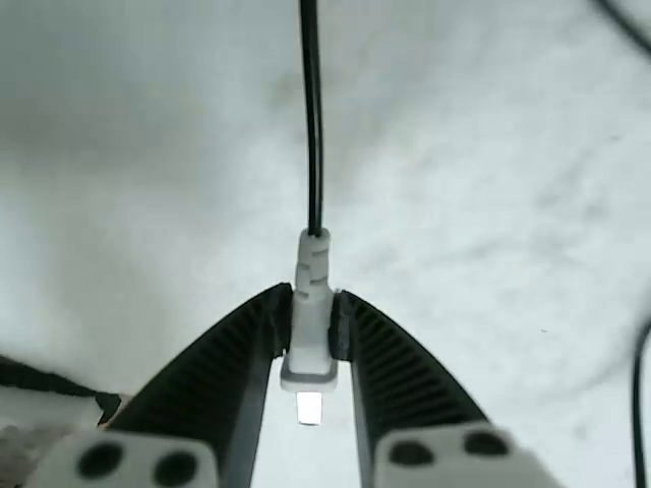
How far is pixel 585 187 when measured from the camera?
166 millimetres

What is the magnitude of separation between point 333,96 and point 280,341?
0.259 feet

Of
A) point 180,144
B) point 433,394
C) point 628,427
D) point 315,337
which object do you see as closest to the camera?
point 433,394

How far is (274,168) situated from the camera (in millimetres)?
158

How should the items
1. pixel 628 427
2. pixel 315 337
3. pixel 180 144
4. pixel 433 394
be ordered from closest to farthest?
pixel 433 394, pixel 315 337, pixel 180 144, pixel 628 427

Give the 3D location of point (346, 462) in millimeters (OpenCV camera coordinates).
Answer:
(12, 103, 214)

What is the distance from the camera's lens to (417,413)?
8.7 cm

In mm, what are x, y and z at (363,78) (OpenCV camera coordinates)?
(14, -51, 148)

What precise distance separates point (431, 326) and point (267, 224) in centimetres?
7.9

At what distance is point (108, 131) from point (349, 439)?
6.31 inches

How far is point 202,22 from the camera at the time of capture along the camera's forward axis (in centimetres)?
13.9

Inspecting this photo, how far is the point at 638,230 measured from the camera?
17.4cm

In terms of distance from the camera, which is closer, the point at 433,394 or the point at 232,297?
the point at 433,394

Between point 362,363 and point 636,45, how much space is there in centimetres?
13.5

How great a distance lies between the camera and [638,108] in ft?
0.510

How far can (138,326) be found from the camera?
17.9 cm

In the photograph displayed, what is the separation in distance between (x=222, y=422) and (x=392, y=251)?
0.103 m

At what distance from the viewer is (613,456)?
8.71 inches

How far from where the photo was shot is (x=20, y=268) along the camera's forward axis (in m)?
0.167

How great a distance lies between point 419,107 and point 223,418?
11.3 centimetres

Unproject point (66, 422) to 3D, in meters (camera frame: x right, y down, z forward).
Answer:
(-0.103, 0.075, 0.188)

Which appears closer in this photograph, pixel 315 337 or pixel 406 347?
pixel 406 347

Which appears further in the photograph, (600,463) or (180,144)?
(600,463)
